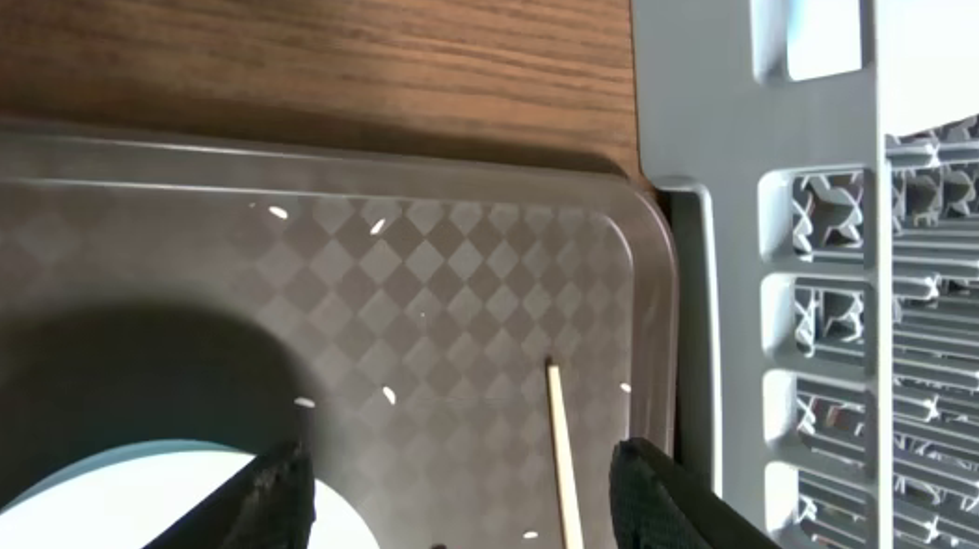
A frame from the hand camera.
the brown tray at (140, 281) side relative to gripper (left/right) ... Left.
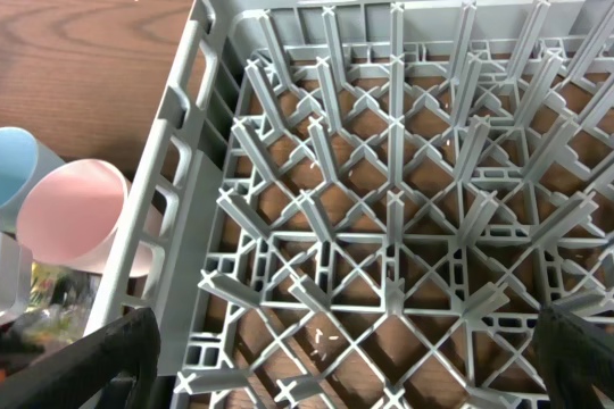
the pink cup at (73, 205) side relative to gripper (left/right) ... Left.
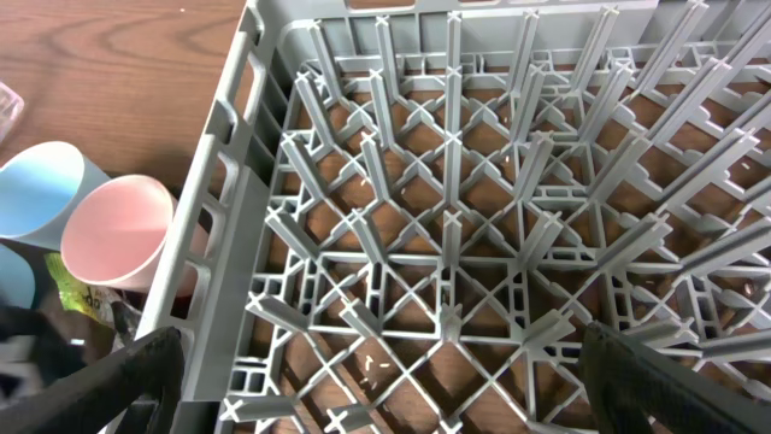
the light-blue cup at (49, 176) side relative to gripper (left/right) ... Left.
